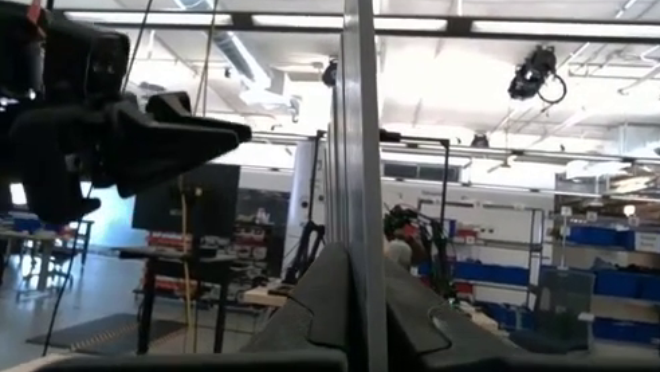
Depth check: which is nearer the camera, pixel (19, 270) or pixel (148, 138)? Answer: pixel (148, 138)
